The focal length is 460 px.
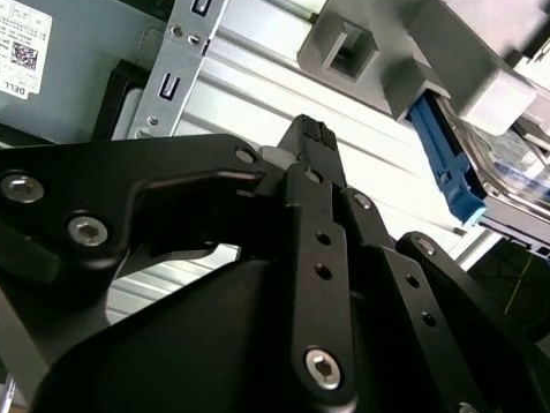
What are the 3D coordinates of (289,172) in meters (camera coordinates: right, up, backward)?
(0.004, 0.009, -0.118)

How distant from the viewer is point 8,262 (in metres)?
0.070

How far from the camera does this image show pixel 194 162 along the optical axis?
4.02 inches

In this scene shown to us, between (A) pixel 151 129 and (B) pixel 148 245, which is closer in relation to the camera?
(B) pixel 148 245

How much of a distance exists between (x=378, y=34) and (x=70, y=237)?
308 millimetres

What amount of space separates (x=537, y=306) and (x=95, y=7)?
1932 millimetres

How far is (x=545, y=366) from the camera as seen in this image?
0.093 meters

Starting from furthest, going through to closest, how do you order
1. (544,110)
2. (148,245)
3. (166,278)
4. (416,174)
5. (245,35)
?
1. (166,278)
2. (416,174)
3. (544,110)
4. (245,35)
5. (148,245)

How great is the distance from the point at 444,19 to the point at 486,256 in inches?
57.82

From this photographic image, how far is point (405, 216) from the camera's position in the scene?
44.4 centimetres

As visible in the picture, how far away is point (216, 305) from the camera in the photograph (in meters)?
0.078

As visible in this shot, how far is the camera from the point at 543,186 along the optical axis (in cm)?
27.5

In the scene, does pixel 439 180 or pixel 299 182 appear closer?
pixel 299 182

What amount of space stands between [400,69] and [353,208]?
25.8cm

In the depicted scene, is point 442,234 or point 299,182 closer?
point 299,182

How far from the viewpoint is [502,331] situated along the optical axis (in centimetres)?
9.9

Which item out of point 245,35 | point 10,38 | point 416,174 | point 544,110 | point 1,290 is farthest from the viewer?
point 416,174

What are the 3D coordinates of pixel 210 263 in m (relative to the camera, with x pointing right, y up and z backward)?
(-0.068, -0.060, -0.489)

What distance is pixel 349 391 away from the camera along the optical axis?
0.212 ft

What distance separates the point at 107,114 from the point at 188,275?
0.329 m

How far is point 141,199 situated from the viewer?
8.9 centimetres

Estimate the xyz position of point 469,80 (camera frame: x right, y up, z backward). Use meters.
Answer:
(0.095, 0.062, -0.217)
